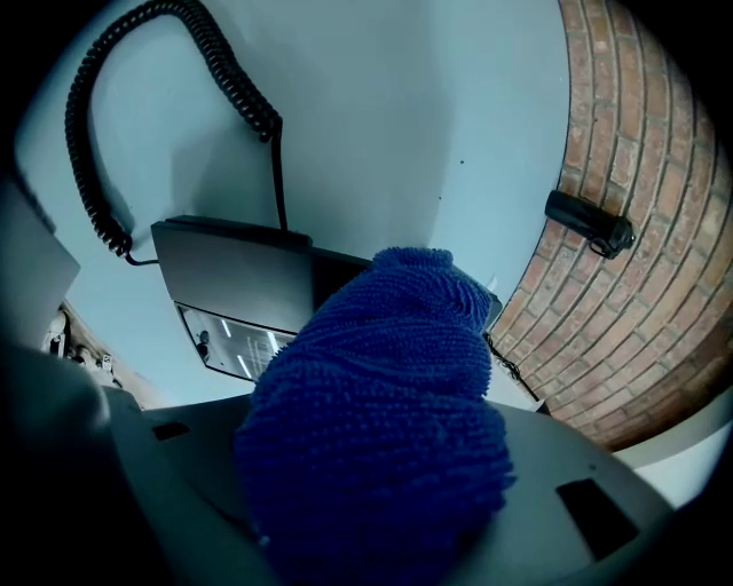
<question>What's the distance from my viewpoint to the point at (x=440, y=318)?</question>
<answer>6.8cm</answer>
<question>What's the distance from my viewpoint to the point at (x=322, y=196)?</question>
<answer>10.0cm</answer>
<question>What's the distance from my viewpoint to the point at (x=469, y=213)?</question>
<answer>16.8cm</answer>
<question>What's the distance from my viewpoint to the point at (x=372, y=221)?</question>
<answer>12.6cm</answer>
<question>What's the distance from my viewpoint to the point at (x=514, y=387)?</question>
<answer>50.5cm</answer>
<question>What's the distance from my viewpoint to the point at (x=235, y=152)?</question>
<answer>6.3cm</answer>
